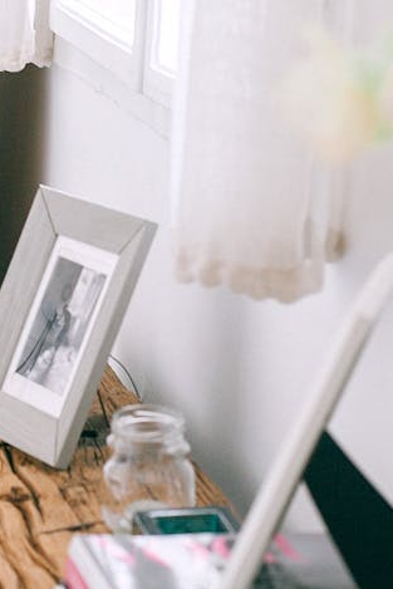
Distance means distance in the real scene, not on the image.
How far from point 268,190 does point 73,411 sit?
47 centimetres

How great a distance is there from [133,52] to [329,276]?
0.61m

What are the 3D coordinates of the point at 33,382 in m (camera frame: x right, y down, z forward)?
(-0.17, 0.09, 1.65)

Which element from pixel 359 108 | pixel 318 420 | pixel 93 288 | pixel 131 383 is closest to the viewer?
pixel 359 108

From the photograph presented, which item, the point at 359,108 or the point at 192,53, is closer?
the point at 359,108

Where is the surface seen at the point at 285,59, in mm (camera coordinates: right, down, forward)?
(68, -179, 1170)

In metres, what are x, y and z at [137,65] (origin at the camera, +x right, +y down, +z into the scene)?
(-0.07, -0.28, 1.88)

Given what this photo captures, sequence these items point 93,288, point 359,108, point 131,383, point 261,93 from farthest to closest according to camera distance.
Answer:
point 131,383, point 93,288, point 261,93, point 359,108

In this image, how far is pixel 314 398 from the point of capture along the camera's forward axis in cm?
93

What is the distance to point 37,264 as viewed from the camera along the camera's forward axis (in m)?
1.73

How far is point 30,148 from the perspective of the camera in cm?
277

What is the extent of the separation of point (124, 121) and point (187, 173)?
0.90 m

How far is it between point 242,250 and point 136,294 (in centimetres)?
86

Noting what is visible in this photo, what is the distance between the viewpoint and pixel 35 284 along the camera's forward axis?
1.72 m

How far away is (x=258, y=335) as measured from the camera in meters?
1.61

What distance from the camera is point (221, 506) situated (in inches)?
55.4

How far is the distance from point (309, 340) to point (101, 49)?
756 millimetres

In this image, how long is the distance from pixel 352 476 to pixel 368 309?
202 millimetres

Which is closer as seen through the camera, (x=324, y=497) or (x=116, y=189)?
(x=324, y=497)

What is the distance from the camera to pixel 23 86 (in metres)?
2.84

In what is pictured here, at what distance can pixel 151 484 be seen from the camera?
56.9 inches

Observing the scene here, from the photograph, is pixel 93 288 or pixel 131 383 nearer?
pixel 93 288

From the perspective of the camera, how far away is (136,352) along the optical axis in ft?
6.76
